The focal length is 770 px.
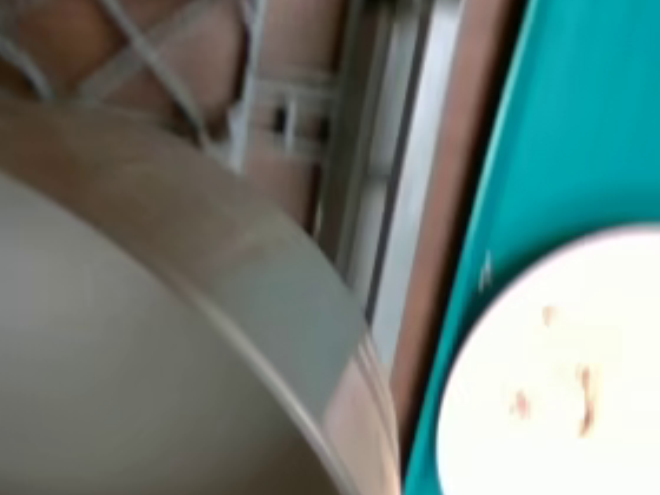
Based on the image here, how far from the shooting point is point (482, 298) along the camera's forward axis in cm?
34.2

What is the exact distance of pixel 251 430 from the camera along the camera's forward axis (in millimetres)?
135

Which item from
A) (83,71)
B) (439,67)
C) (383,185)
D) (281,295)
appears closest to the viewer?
(281,295)

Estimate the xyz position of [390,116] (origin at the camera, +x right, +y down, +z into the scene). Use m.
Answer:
(0.020, -0.041, 0.247)

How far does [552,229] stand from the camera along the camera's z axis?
1.130 ft

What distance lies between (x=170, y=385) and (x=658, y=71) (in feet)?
0.924

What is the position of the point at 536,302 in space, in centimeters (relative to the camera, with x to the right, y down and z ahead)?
(9.4, 2.5, 34.1)

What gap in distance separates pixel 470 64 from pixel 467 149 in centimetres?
3.5

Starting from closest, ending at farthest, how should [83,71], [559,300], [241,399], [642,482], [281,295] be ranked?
[281,295] < [241,399] < [83,71] < [559,300] < [642,482]

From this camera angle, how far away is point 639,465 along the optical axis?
1.222 feet

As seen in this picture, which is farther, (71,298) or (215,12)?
(215,12)

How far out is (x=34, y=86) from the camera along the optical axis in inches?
11.35

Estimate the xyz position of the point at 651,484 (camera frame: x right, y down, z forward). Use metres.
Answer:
(0.166, 0.122, 0.375)

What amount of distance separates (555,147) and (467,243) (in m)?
0.060

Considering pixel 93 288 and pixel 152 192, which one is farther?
pixel 93 288

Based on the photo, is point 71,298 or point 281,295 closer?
point 281,295

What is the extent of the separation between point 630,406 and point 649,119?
0.457 feet

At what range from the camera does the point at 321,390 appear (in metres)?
0.075

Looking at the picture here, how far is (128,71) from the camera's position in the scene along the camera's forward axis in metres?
0.297

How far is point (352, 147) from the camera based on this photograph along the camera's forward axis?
0.882 feet

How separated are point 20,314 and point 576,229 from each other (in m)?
0.268

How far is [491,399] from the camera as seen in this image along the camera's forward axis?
1.149 ft

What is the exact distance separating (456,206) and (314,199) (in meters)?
0.064
